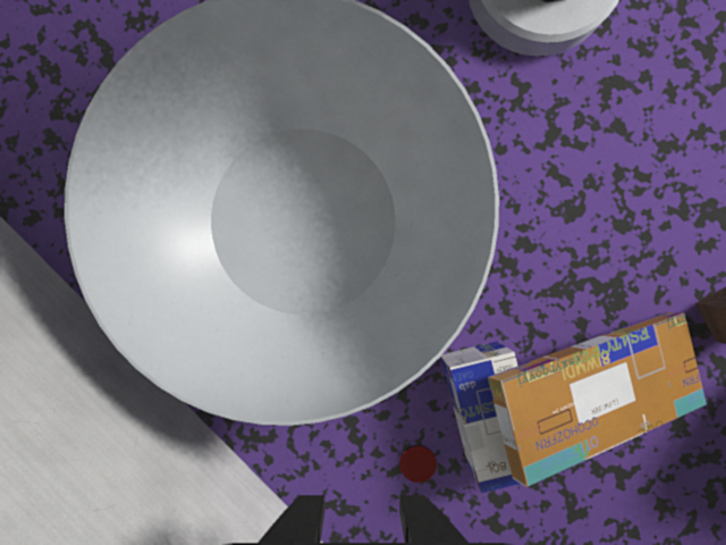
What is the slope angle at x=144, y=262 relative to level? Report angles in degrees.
56°
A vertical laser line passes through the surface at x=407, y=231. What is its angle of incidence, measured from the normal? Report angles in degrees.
40°
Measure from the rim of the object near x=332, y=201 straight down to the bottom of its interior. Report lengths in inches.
2.7 in
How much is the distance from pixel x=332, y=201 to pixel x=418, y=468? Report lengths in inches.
6.9 in
